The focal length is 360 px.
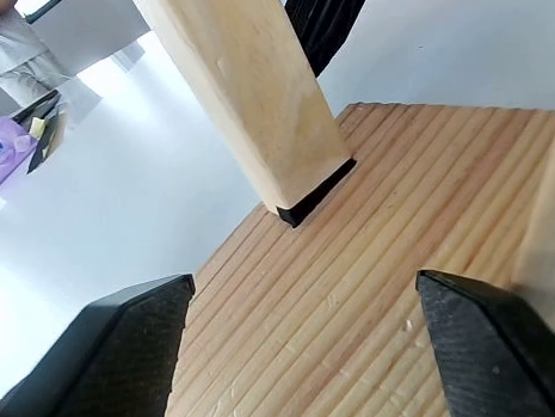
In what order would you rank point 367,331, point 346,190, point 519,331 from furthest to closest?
point 346,190 > point 367,331 > point 519,331

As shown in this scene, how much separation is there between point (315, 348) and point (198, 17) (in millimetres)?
119

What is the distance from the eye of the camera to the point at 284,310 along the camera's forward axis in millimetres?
138

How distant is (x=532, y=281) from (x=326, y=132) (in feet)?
0.350

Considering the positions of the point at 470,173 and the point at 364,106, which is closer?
the point at 470,173

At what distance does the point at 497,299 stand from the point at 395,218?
0.080m

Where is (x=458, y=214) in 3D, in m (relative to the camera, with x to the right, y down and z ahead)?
(0.066, 0.002, 0.130)

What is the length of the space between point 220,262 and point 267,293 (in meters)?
0.040

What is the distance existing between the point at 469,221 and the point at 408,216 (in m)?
0.022

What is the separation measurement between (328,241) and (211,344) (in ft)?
0.214

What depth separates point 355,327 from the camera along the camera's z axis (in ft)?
0.386

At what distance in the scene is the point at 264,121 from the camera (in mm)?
151

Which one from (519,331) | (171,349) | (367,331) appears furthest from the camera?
(367,331)

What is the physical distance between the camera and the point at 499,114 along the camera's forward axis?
15.3 centimetres

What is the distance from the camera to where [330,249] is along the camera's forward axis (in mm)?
150

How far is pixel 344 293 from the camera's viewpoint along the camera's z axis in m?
0.130

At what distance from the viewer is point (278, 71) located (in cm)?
14.9

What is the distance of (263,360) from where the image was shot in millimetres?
127

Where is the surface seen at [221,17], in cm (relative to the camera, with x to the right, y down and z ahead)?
(-1.9, -6.4, 13.6)

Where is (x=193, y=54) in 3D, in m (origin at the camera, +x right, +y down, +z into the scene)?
(-0.028, -0.052, 0.135)

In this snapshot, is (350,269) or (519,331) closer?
(519,331)

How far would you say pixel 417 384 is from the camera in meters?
0.096
